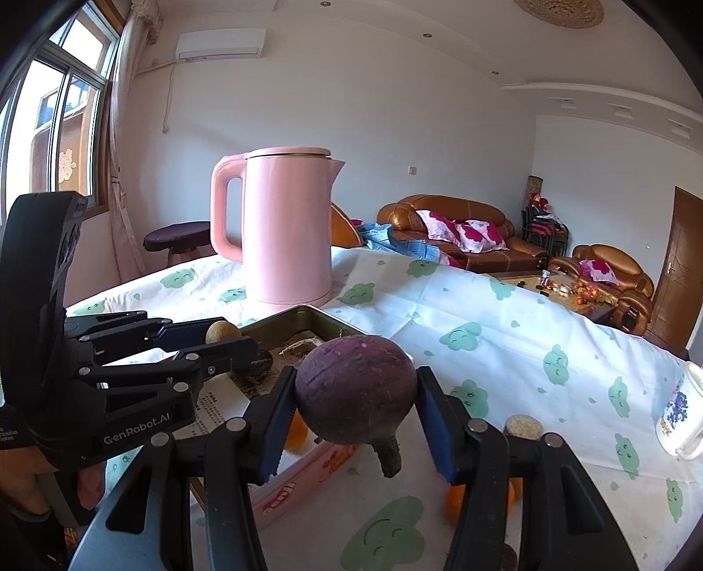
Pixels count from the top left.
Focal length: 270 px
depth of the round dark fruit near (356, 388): 9.0 centimeters.
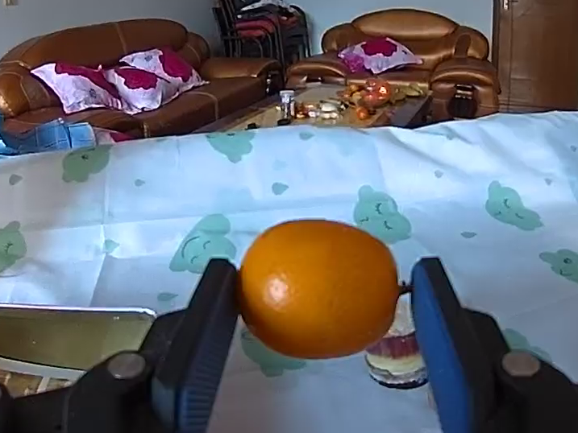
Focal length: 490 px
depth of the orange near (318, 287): 10.4 centimeters.
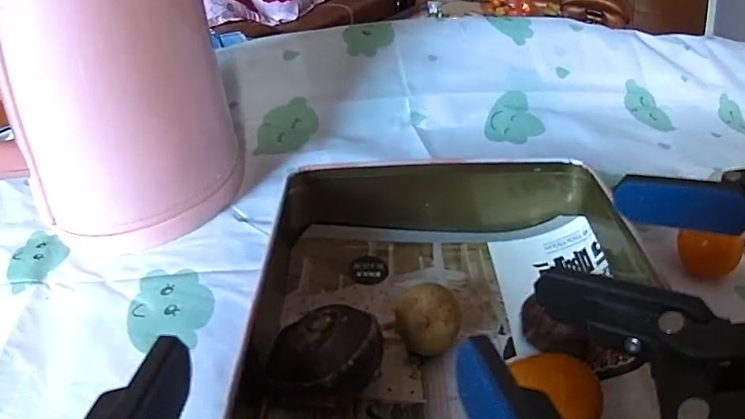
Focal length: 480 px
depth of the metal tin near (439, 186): 22.9 centimeters.
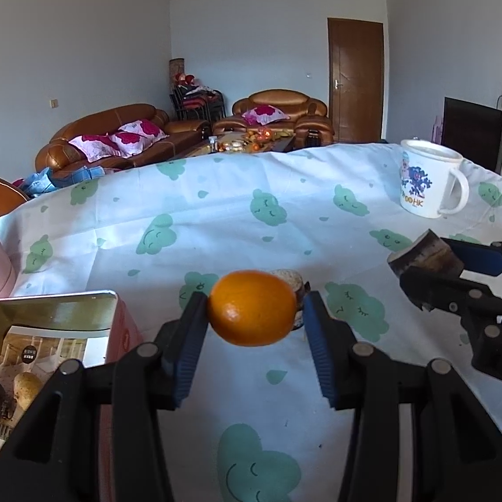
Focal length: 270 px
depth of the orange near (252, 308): 10.4 centimeters.
